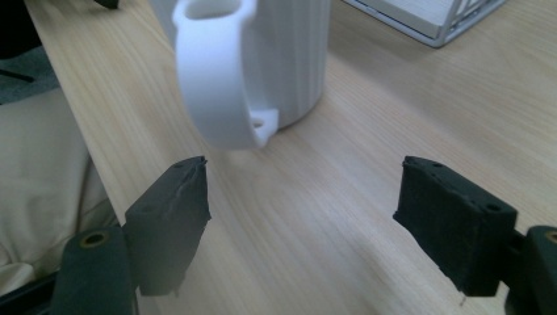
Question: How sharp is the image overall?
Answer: Somewhat soft and grainy.

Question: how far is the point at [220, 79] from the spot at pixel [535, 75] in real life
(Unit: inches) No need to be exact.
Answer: roughly 8 in

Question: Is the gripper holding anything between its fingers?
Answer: No, the space between the gripper's fingers is empty.

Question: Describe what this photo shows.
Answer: Two dark gripper fingers are spread open over a light wood-grain tabletop. A pale container with a white, handle-like loop stands near the top, and part of a grey wire-framed tray is visible at the upper right. Beyond the table's edge on the left, there is some beige fabric.

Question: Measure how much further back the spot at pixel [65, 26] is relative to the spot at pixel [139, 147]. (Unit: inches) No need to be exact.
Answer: roughly 3 in

